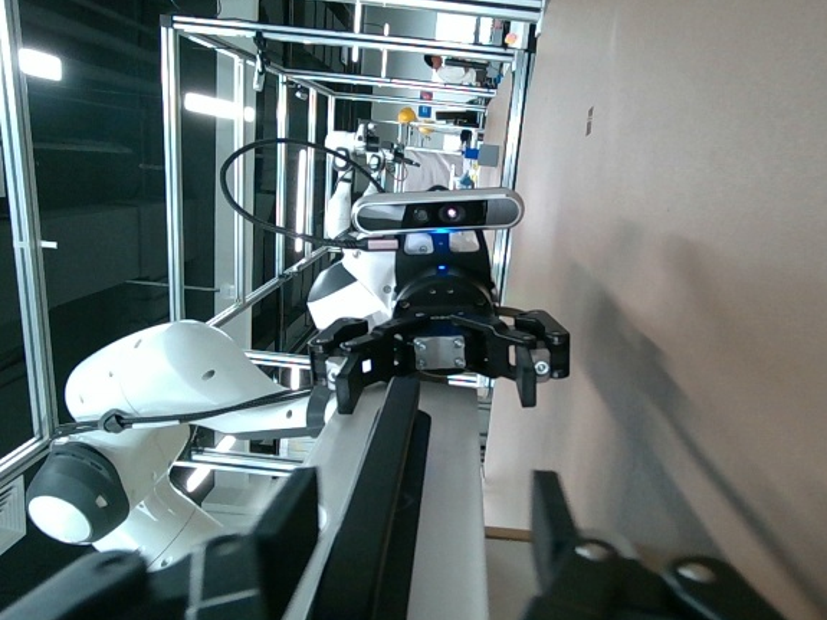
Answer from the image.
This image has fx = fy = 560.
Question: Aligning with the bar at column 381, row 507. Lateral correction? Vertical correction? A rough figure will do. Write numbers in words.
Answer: Fifteen millimetres left, nine millimetres down

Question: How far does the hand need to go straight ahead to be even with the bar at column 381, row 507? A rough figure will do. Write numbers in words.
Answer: Ten millimetres

